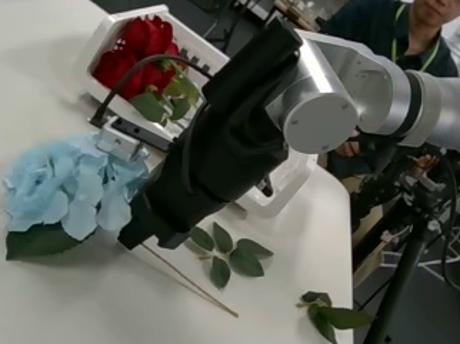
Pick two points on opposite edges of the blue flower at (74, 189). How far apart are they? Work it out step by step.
True span: about 13.9 cm
Opposite edges: (5, 203), (146, 175)
Apparent span = sqrt((146 - 5)^2 + (203 - 175)^2) = 144 px
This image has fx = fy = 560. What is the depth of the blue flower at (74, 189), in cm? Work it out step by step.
Depth = focal length * true span / apparent span = 560 * 13.9 / 144 = 54.1 cm
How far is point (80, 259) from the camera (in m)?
0.557
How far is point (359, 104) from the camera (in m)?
0.524
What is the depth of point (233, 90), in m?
0.487
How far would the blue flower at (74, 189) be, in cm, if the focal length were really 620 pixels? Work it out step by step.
Depth = focal length * true span / apparent span = 620 * 13.9 / 144 = 59.8 cm
